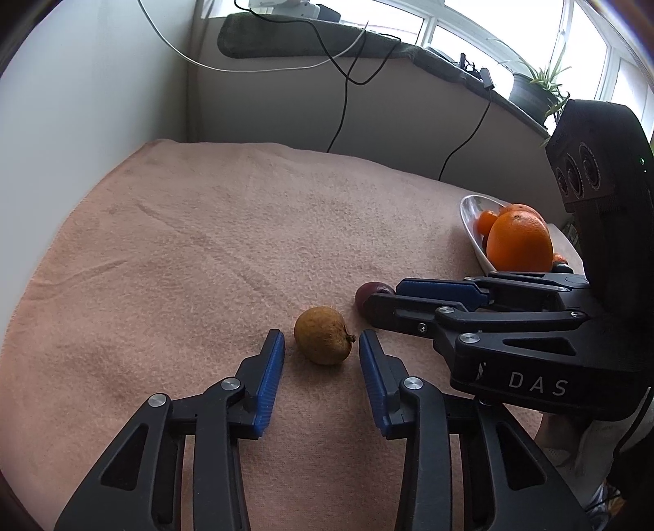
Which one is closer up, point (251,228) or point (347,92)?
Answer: point (251,228)
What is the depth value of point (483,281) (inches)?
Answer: 4.9
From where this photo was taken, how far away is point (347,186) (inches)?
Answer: 9.5
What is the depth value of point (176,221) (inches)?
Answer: 6.5
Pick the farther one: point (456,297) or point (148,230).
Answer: point (148,230)
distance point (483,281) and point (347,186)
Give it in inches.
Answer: 6.4
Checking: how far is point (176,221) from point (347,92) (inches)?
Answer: 13.4
